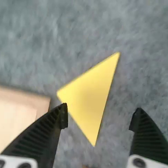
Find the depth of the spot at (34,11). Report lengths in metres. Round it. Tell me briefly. Roughly 0.14 m.
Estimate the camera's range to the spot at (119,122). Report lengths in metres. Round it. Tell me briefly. It's 0.17 m away.
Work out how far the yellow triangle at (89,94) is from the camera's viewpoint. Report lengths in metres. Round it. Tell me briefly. The camera is 0.16 m from the yellow triangle at (89,94).
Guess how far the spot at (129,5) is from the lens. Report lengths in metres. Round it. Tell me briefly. Roughly 0.15 m.
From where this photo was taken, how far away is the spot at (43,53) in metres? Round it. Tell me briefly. Roughly 0.15 m from the viewpoint.
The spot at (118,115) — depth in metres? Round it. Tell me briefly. I'd estimate 0.17 m.
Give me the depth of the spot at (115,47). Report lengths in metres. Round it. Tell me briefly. It's roughly 0.15 m from the lens.
